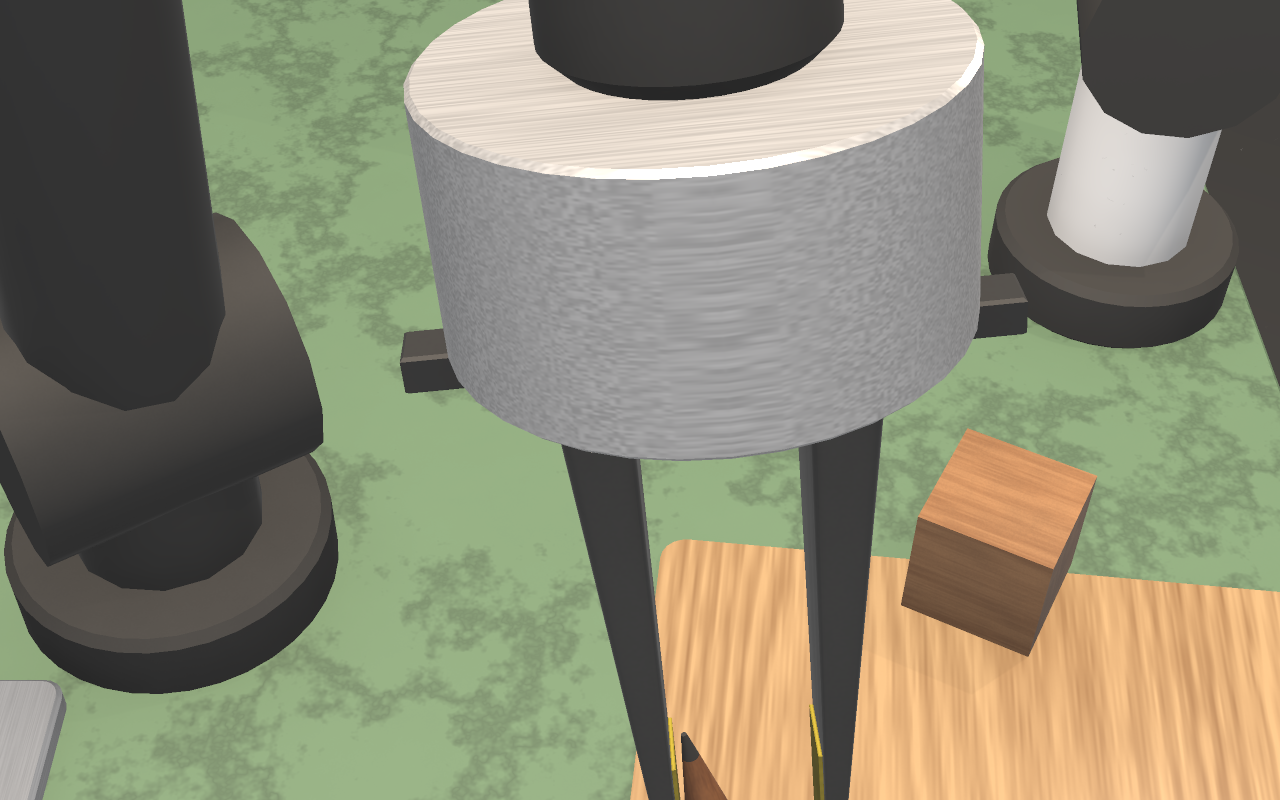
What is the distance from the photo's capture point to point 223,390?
63.5 centimetres

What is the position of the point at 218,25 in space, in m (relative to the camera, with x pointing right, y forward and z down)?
(-0.256, 1.051, -0.227)

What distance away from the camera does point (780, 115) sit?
0.674ft

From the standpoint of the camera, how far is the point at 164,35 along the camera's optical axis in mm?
520

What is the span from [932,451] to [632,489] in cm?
57.4

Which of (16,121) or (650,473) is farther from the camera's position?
(650,473)

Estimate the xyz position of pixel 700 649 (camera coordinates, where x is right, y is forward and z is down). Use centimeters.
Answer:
(2.5, 72.0, 10.4)

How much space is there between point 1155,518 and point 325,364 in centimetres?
39.6

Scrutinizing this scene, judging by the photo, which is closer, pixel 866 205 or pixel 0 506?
pixel 866 205

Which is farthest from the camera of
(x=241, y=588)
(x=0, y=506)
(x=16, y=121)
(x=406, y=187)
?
(x=406, y=187)

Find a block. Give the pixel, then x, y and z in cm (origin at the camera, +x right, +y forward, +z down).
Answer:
(996, 540), at (14.2, 69.0, 5.6)

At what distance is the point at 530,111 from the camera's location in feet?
0.70

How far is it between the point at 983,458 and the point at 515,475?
212 millimetres

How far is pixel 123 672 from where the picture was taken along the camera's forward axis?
688 millimetres

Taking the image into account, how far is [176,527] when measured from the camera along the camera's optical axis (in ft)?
2.21

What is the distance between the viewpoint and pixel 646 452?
21.6 centimetres

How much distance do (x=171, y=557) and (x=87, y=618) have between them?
0.04 m

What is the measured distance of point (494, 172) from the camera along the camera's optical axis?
204mm
